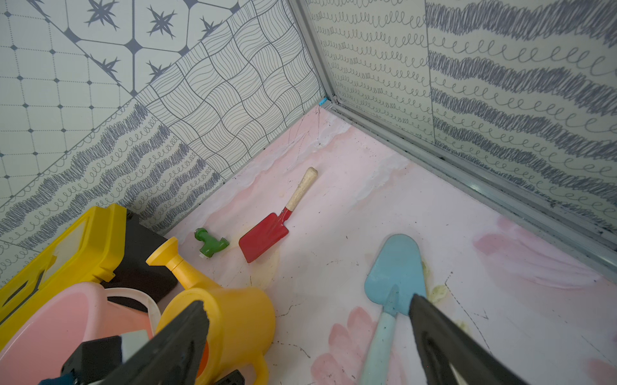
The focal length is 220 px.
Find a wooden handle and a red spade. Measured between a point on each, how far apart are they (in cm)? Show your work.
Wooden handle: pixel (309, 178), depth ≈ 41.4 cm
Red spade: pixel (271, 230), depth ≈ 42.6 cm
Offset across the image ≈ 12.2 cm
Depth offset = 42.6 − 41.4 = 1.2 cm
Distance = √(offset across the image² + depth offset²) = √(12.2² + 1.2²) = 12.3 cm
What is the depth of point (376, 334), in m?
0.261
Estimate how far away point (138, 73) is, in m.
0.438
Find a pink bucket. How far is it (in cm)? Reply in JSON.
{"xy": [78, 317], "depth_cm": 30.6}
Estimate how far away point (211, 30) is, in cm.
46.0
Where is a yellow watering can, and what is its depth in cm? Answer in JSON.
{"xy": [238, 309], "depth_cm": 26.4}
